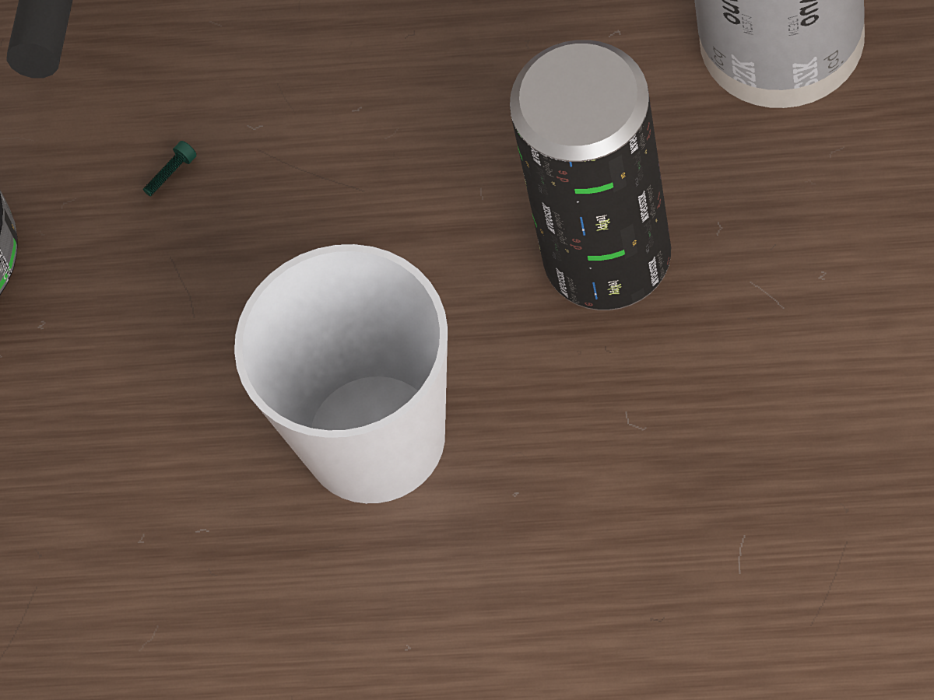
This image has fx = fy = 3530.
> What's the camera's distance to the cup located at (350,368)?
1.43 m.
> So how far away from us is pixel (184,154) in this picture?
1.49 m.
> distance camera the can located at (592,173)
1.34 m.
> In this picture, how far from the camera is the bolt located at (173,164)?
1.49 m.
